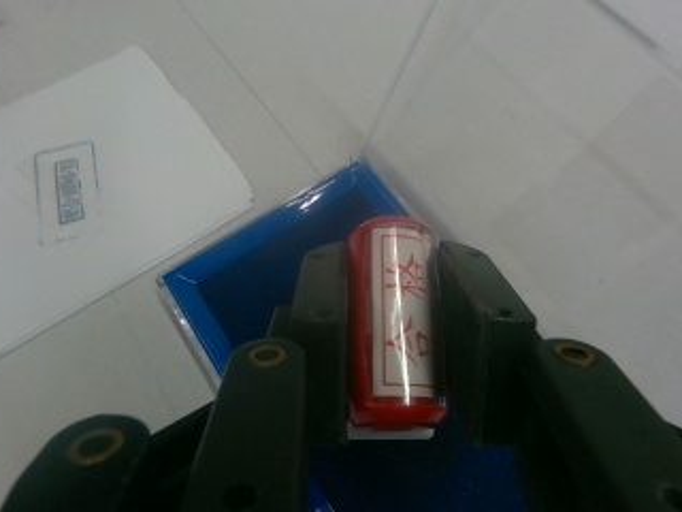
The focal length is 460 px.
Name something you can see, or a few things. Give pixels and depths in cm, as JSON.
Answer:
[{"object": "red stamp", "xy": [395, 321], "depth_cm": 8.7}, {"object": "blue ink-pad box", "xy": [252, 282], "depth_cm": 15.5}]

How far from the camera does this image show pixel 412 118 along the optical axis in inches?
7.95

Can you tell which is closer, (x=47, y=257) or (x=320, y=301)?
(x=320, y=301)

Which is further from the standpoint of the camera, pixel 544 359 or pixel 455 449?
pixel 455 449

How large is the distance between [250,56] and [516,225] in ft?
0.467

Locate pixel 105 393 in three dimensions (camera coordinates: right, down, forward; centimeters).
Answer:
(-7.8, 4.6, 15.5)

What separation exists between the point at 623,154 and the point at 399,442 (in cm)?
15.5

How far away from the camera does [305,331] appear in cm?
7.4

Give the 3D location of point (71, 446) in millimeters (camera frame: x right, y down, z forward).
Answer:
(-33, 23, 57)

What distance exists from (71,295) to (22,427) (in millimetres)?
45

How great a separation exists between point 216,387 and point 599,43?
0.233m

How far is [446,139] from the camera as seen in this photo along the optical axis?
0.197 m

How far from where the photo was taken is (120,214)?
0.181 m

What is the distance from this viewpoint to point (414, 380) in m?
0.083

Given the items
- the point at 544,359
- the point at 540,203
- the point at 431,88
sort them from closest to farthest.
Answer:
1. the point at 544,359
2. the point at 540,203
3. the point at 431,88

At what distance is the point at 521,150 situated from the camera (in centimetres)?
19.5

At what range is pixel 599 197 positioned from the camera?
0.186 m

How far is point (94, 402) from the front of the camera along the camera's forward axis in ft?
0.505
